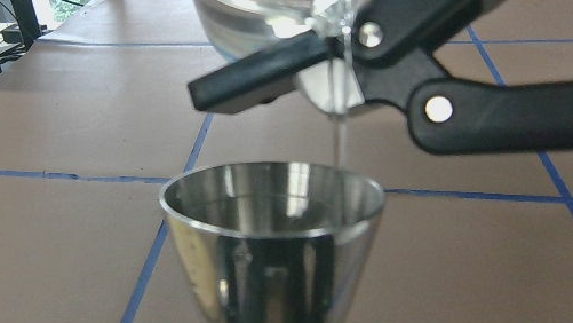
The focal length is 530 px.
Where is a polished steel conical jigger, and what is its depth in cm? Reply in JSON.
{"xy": [269, 237], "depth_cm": 16.6}
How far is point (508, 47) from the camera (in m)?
0.846
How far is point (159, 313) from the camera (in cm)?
44.9
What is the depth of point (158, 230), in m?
0.541
